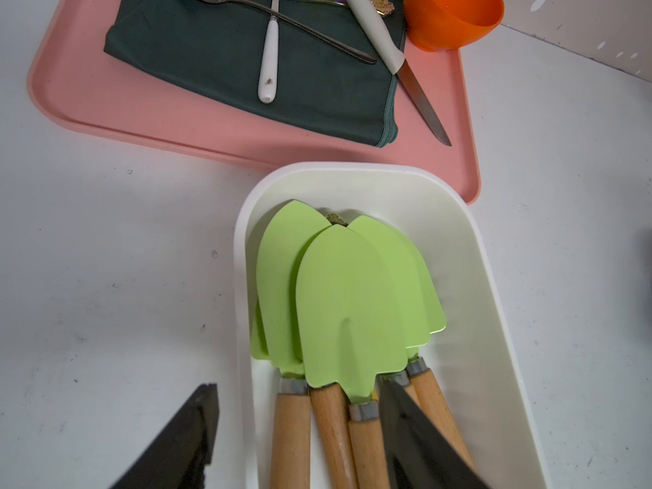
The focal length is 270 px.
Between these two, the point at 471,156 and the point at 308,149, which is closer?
the point at 308,149

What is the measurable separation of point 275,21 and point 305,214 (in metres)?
0.19

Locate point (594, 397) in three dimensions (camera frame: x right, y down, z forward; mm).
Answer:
(249, 134, 286)

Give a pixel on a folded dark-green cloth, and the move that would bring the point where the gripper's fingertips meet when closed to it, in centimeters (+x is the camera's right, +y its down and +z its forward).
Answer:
(209, 63), offset (-9.0, -19.2, 12.5)

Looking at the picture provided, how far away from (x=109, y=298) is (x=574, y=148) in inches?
21.16

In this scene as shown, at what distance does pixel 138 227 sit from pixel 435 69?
1.144ft

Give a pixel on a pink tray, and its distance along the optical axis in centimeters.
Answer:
[168,128], 20.0 centimeters

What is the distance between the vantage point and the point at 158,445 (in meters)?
0.06

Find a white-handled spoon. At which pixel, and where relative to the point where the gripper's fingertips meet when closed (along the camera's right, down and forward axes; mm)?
(268, 63), offset (-41, -196, 137)

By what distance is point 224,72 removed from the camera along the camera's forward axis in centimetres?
22.4

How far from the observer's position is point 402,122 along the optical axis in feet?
0.95

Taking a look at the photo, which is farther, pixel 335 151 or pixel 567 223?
pixel 567 223

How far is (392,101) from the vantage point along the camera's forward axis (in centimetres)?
28.6

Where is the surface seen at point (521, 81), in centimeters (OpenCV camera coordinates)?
(26.2, -20.7, 39.5)

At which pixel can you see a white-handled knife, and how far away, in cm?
[417,88], 30.4 cm

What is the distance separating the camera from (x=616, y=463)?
10.78 inches

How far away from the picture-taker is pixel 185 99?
0.21 meters

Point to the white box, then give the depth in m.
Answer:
[485, 296], 0.187 m

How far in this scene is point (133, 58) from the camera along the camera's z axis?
0.19 m

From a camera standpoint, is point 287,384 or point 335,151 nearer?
point 287,384

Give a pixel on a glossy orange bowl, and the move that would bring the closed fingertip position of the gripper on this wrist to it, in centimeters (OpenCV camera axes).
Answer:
[450, 20], offset (12.8, -25.2, 17.9)

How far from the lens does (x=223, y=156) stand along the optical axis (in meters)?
0.21

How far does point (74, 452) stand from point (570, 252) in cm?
45.9
